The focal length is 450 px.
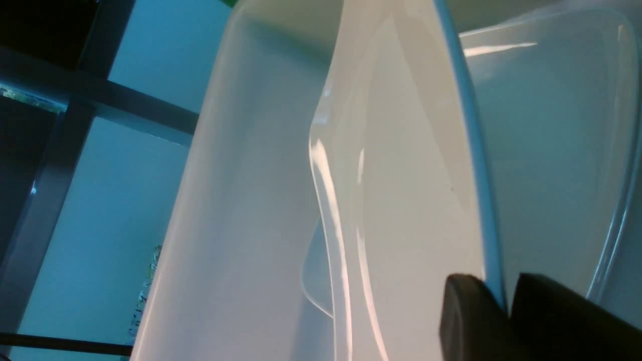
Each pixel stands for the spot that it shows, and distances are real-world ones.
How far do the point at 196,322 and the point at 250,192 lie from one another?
127 millimetres

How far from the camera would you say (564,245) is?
0.834 ft

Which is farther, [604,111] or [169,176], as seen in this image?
[169,176]

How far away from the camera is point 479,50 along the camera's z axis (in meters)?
0.339

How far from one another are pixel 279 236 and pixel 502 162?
236 millimetres

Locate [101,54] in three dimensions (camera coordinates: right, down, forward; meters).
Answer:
(-0.735, -0.430, 1.466)

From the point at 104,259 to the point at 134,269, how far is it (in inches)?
3.95

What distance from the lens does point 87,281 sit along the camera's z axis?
1524 mm

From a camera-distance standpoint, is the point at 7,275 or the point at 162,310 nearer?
the point at 162,310

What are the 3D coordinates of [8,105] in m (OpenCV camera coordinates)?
(-1.006, -0.262, 1.423)

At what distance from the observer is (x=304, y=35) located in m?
0.451

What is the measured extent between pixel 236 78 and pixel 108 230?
1320 millimetres

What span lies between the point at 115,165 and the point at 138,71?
328 millimetres

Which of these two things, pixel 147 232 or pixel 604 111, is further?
pixel 147 232

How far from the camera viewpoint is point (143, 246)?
160.4 cm

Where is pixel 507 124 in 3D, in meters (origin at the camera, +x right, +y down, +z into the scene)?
(0.118, -0.043, 0.305)

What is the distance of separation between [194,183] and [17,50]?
352 millimetres

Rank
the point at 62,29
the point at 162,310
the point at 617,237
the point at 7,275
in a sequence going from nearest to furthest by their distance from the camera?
the point at 617,237 → the point at 162,310 → the point at 62,29 → the point at 7,275

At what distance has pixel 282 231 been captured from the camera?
0.460m

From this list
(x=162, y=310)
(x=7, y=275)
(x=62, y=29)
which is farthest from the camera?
(x=7, y=275)

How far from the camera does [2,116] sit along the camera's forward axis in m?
1.418

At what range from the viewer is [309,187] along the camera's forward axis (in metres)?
0.480

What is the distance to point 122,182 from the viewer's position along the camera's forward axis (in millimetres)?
1569
